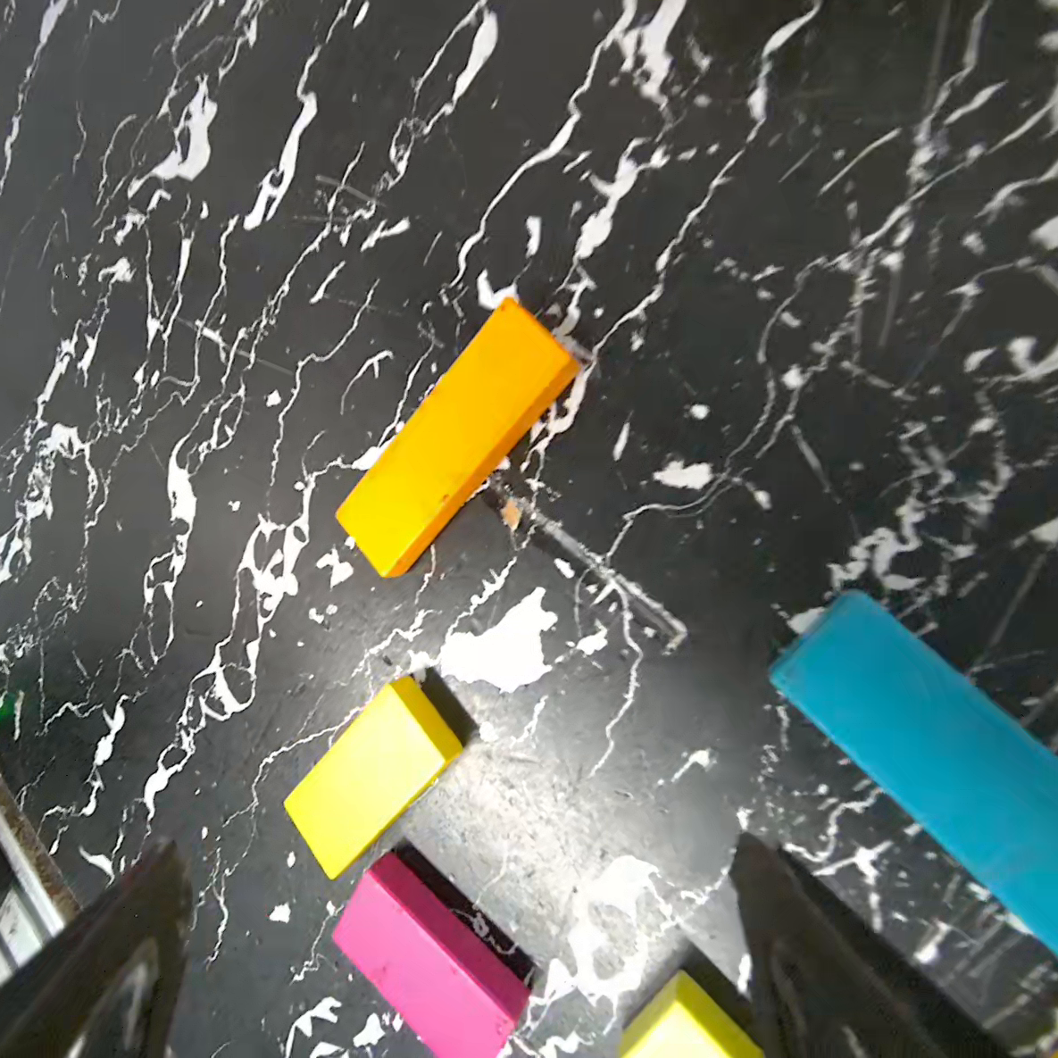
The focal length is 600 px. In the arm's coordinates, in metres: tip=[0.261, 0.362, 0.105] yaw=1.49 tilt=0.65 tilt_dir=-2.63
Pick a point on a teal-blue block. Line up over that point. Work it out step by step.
Teal-blue block: at (1007, 801)
Going straight down, the gripper lands at: (593, 729)
Error right in the image ≈ 0.093 m
Error up in the image ≈ -0.001 m
Image right, in the arm's axes = (cos(yaw), sin(yaw)) = (cos(1.49), sin(1.49)) = (0.081, 0.997)
Image up, in the arm's axes = (-sin(yaw), cos(yaw)) = (-0.997, 0.081)
Move = error right * image right + error up * image up = 0.093 * (0.081, 0.997) + (-0.001) * (-0.997, 0.081) = (0.009, 0.093) m
Goal = tip + move = (0.261, 0.362) + (0.009, 0.093) = (0.270, 0.455) m
Length of the move = sqrt(0.009^2 + 0.093^2) = 0.093 m
Already lined up (within 0.02 m)? 0.093 >= 0.02, so no
